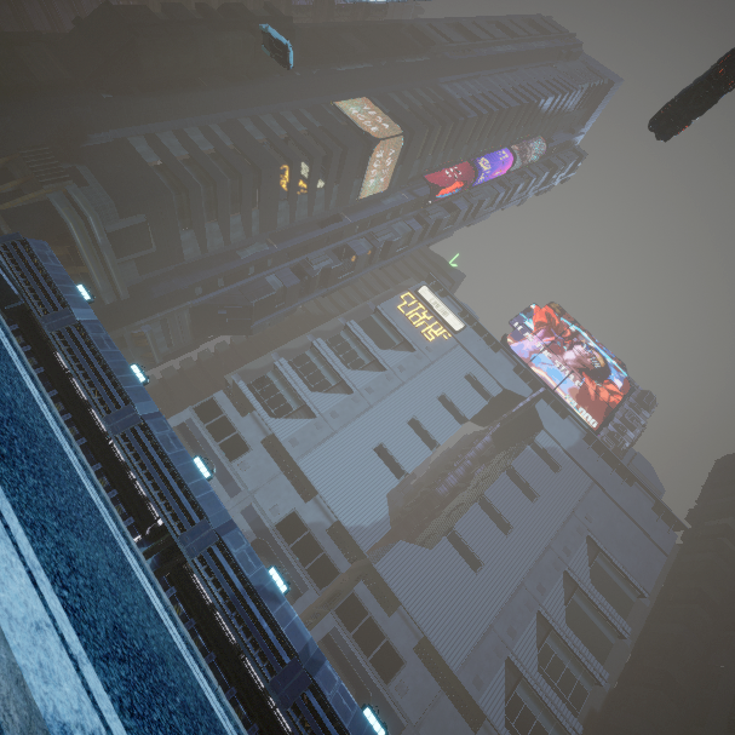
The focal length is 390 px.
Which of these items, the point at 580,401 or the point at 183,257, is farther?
the point at 580,401

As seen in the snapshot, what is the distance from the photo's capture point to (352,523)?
136 ft

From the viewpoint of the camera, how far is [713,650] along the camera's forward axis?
44.3m

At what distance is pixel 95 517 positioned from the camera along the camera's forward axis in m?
4.52

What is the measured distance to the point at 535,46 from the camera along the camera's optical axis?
7427cm

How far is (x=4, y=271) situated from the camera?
53.8 ft

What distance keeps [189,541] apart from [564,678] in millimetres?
44695

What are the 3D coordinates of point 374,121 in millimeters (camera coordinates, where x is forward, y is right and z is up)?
(50952, 898, 32056)

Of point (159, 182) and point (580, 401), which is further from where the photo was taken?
point (580, 401)

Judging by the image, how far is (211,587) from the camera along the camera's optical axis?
14073 millimetres

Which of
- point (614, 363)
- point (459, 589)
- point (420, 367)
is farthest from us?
point (614, 363)

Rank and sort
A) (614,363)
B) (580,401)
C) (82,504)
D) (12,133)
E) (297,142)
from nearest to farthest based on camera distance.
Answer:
1. (82,504)
2. (12,133)
3. (297,142)
4. (580,401)
5. (614,363)

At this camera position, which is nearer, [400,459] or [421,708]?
[421,708]

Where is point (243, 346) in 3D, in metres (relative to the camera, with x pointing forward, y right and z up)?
(64.74, -20.80, 3.44)

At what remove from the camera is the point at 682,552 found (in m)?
55.0

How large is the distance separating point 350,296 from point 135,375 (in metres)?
61.0

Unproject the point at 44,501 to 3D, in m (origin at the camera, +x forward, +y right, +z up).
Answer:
(3.21, -2.73, -1.13)

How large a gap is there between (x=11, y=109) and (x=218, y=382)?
127 ft

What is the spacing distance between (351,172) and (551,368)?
40979 millimetres

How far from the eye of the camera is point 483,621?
131 feet

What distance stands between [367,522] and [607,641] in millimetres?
29553

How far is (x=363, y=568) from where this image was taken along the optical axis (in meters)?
42.5

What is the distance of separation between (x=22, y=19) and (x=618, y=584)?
9341 cm
